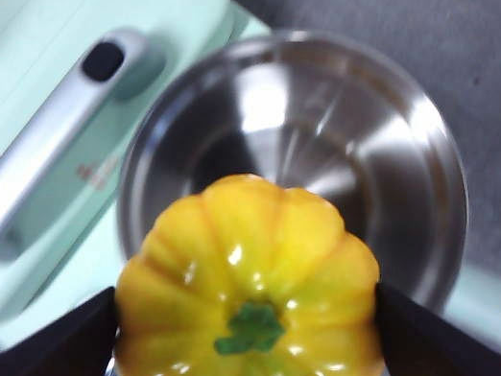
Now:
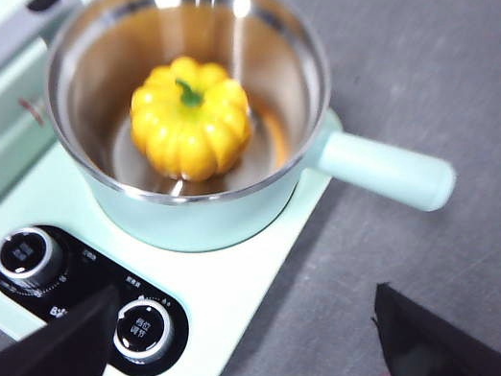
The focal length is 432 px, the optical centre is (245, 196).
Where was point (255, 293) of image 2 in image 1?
out of view
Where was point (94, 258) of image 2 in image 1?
hidden
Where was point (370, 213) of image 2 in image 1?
hidden
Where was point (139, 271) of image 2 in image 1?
hidden
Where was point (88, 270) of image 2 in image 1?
hidden
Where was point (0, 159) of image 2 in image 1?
[62, 236]
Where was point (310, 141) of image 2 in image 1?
hidden
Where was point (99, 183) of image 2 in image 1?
hidden
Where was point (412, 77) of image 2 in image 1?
out of view
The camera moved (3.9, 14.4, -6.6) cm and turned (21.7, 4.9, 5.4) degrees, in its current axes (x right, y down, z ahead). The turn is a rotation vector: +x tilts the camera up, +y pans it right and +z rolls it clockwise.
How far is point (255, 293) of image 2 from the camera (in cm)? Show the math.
In image 1: out of view, so can't triangulate
Depth by eye ≈ 27.6 cm
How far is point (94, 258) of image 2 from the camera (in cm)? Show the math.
In image 1: hidden, so can't triangulate
Depth by eye ≈ 27.8 cm
